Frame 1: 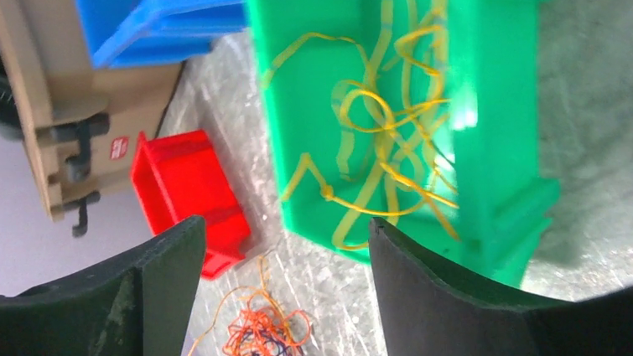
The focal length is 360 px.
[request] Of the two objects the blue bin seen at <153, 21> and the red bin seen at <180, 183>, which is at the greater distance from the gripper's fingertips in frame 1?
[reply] The red bin.
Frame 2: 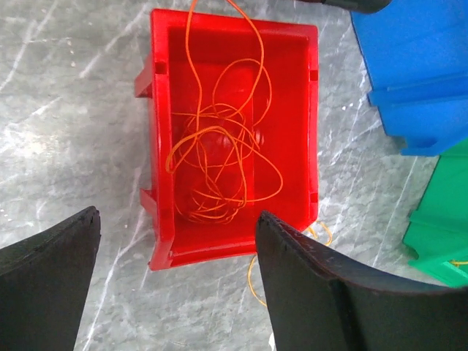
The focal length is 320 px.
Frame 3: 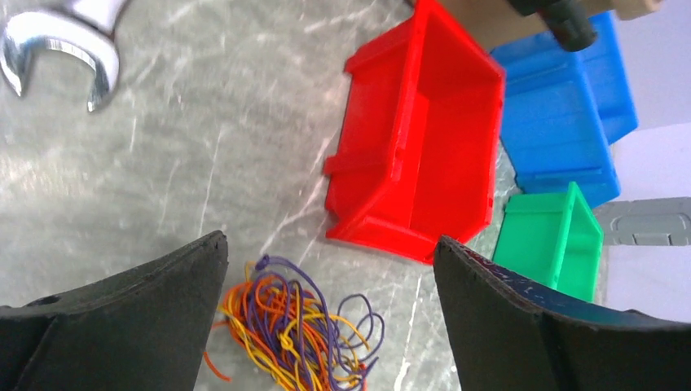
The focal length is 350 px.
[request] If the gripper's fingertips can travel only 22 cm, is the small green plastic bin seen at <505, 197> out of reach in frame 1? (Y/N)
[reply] N.
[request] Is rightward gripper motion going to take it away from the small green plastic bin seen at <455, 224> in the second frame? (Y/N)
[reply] N.
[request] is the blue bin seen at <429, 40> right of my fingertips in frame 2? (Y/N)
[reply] Y.
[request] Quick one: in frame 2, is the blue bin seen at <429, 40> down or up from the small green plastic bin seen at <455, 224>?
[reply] Up.
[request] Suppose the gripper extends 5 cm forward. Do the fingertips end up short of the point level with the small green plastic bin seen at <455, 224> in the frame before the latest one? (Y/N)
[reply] Y.
